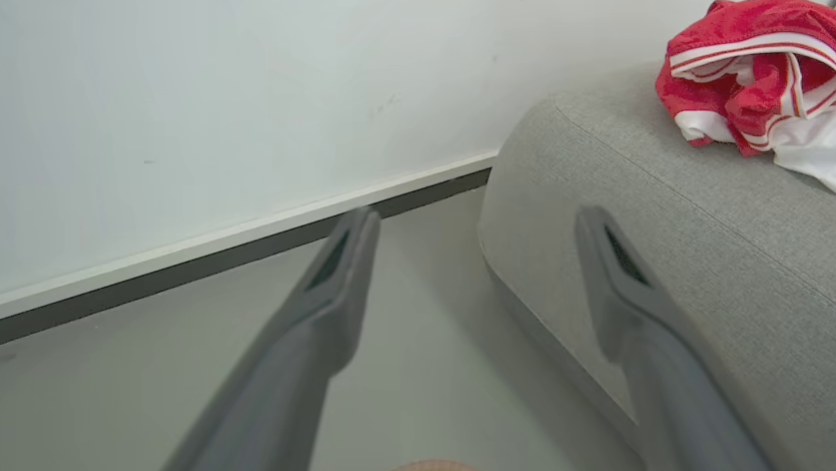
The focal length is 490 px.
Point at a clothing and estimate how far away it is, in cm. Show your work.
Location: (796, 79)
Opposite edges: (776, 158), (825, 6)
Size in the image = sqrt((825 - 776)^2 + (158 - 6)^2) = 160 px
Physical size: about 12.5 cm
Distance = focal length * physical size / size in the image = 490 * 12.5 / 160 = 38.3 cm
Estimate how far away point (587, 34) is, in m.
0.855
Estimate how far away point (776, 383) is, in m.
0.349
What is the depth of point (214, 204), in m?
0.622
